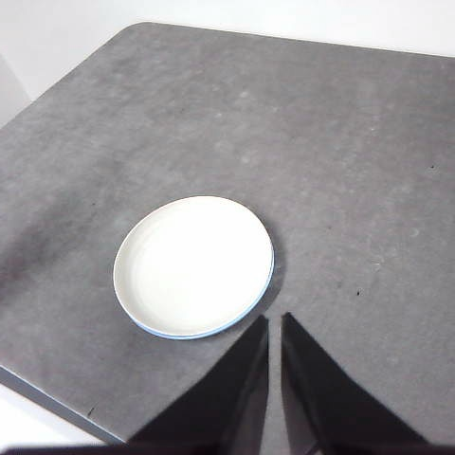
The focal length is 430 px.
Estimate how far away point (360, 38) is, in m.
0.83
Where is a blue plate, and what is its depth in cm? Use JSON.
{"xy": [267, 277], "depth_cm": 52.6}
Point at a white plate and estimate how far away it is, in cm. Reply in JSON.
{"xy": [192, 266], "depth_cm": 55.5}
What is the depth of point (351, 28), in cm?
82.1
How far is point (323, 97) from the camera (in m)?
0.75
